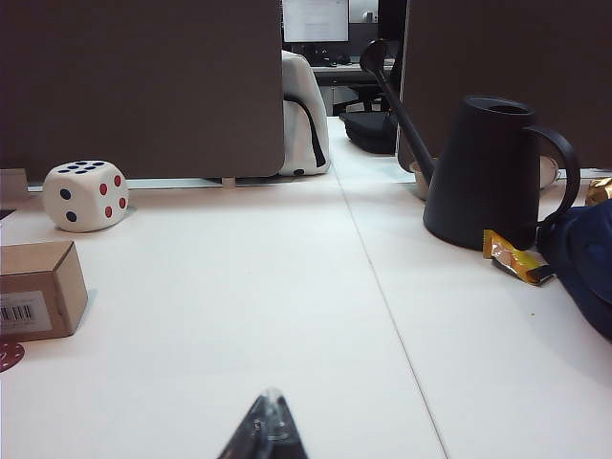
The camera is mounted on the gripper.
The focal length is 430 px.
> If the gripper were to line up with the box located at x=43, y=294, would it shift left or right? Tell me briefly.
I'd say left.
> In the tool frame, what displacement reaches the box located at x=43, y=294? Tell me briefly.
Move 22.5 cm left, 16.1 cm down and 22.2 cm forward.
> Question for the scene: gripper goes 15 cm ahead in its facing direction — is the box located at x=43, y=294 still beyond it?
Yes
